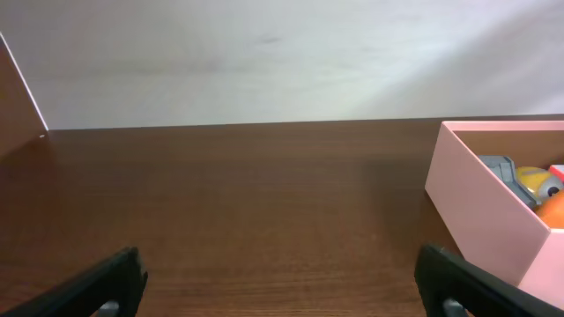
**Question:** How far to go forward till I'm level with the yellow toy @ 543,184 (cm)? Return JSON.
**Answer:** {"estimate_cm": 19.9}

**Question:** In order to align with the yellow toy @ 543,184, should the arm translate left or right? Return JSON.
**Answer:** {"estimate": "right"}

